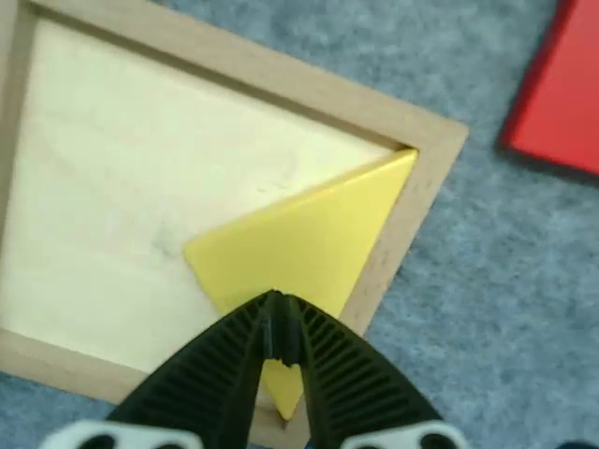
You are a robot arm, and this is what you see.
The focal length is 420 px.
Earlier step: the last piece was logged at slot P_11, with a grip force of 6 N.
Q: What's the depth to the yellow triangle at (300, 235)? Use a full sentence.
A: The camera is separated from the yellow triangle at (300, 235) by 114 mm.
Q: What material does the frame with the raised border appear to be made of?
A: It appears to be made of light-coloured wood.
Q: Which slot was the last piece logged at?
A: The last piece was logged at slot P_11.
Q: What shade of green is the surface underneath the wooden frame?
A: The surface isn't green; it is a mottled blue-grey.
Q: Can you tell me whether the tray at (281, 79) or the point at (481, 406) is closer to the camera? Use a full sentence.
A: Of the tray at (281, 79) and the point at (481, 406), the lower depth value goes to the tray at (281, 79).
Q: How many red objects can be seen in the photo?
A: There is one red object in view.
